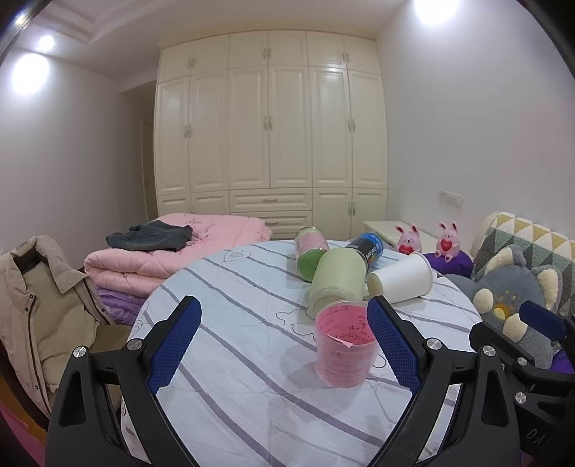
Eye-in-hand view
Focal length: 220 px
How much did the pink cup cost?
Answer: Can't tell from the photo.
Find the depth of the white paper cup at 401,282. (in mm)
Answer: 274 millimetres
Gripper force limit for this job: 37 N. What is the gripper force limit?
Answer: The gripper force limit is 37 N.
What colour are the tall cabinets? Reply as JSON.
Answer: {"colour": "white"}
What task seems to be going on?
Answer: The gripper seems to be reaching for a pink cup on the table.
